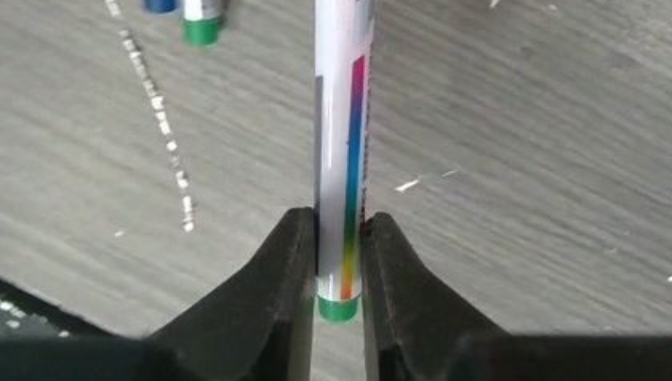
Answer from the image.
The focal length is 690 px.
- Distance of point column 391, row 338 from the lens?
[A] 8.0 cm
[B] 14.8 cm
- [A] 8.0 cm
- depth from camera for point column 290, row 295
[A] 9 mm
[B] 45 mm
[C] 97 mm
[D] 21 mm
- [C] 97 mm
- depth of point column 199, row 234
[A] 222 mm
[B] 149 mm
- [A] 222 mm
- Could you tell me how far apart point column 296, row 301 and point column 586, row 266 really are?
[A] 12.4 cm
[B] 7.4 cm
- [A] 12.4 cm
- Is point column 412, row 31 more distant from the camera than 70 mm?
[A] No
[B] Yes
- [B] Yes
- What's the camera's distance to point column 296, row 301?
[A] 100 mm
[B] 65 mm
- [A] 100 mm
